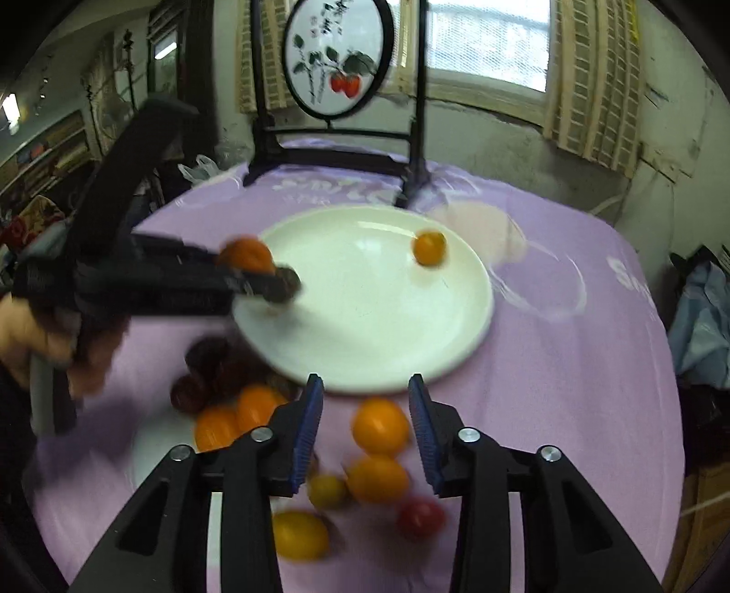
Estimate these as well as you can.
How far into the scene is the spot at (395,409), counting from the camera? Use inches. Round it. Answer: 7 inches
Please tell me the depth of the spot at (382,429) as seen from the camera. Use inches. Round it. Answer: 7 inches
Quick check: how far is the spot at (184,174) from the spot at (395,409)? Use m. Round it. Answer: 1.41 metres
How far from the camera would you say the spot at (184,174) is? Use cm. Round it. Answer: 101 centimetres
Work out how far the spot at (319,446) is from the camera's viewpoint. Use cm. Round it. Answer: 18 centimetres
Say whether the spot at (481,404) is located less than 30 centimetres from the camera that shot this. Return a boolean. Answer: true
